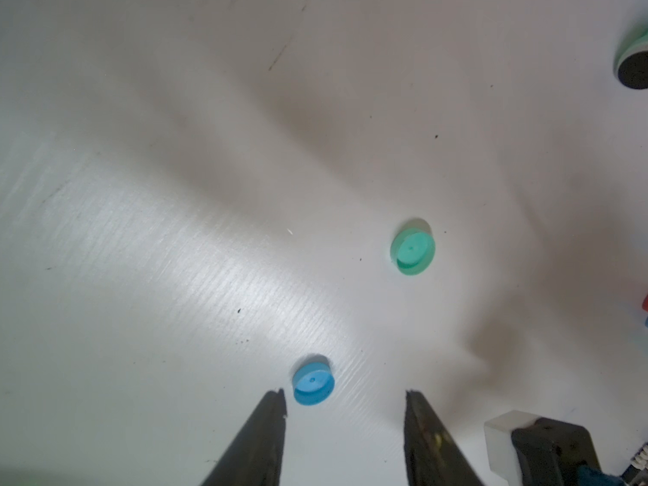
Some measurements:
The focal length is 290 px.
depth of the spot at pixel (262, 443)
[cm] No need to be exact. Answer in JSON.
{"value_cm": 7}
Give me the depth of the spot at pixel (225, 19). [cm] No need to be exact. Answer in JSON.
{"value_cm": 11}
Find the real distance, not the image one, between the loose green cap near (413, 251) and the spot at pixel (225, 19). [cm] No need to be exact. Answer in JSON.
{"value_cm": 14}
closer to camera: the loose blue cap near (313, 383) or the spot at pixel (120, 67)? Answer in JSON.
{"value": "spot at pixel (120, 67)"}
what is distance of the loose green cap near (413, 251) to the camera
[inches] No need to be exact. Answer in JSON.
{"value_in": 7}
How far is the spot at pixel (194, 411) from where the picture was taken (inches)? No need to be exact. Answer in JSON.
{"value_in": 7}
